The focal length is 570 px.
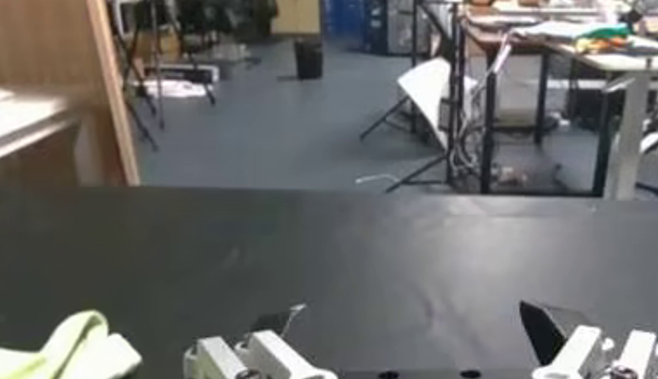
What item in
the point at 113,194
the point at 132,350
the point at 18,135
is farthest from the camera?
the point at 18,135

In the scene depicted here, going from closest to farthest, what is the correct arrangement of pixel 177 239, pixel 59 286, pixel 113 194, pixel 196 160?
pixel 59 286 < pixel 177 239 < pixel 113 194 < pixel 196 160

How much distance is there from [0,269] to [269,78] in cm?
500.3

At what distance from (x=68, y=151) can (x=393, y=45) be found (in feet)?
18.149

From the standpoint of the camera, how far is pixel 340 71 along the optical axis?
18.795 feet

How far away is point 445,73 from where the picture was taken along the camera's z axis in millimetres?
3531

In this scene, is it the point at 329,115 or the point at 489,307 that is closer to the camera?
the point at 489,307

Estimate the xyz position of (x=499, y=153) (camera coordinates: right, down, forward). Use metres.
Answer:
(0.986, -0.209, 3.203)

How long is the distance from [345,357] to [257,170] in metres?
2.790

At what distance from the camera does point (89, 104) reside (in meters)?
1.296

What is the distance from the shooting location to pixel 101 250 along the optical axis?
571 millimetres

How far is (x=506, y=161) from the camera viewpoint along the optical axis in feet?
10.117

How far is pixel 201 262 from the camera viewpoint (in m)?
0.539

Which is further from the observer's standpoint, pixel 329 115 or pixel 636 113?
pixel 329 115

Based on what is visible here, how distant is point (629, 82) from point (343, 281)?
1.268 meters

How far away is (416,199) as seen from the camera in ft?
2.111

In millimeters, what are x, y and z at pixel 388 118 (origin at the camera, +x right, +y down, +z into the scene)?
(428, -499, 3989)

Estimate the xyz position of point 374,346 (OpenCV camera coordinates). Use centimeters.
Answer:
(3.4, 11.3, 41.0)

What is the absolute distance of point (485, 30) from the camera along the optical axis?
2.347 m

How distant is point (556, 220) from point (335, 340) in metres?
0.294

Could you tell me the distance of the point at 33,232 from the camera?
0.611 metres

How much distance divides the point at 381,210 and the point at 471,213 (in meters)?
0.098
